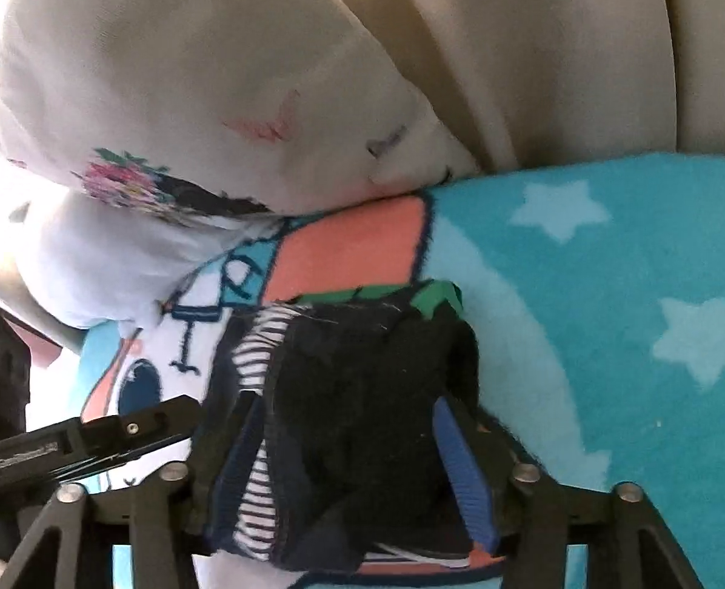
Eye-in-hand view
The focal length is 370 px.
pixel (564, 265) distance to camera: 19.1 centimetres
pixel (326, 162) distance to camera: 22.2 centimetres
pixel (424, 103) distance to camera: 22.1 centimetres
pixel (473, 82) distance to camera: 19.7 centimetres
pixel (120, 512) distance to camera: 6.0 centimetres
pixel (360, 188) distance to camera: 25.5 centimetres
